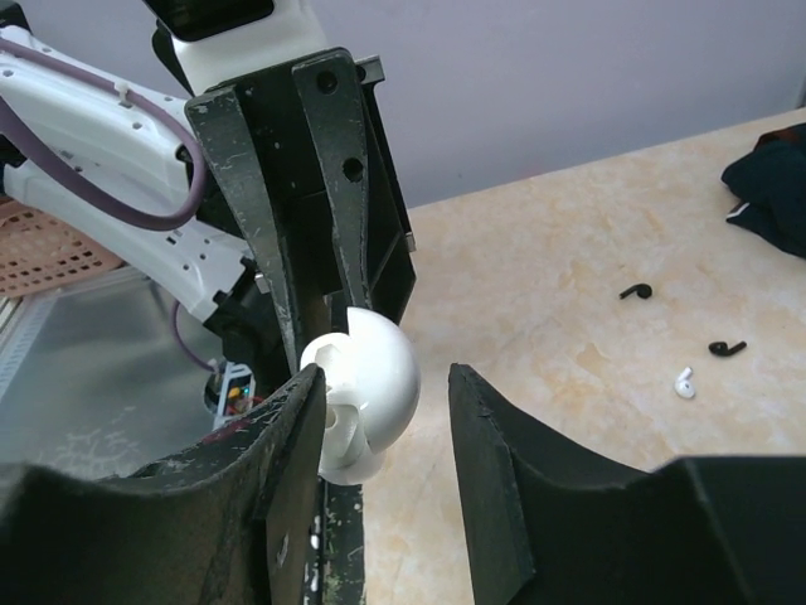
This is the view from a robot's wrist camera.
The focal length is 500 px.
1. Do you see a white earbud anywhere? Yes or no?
Yes.
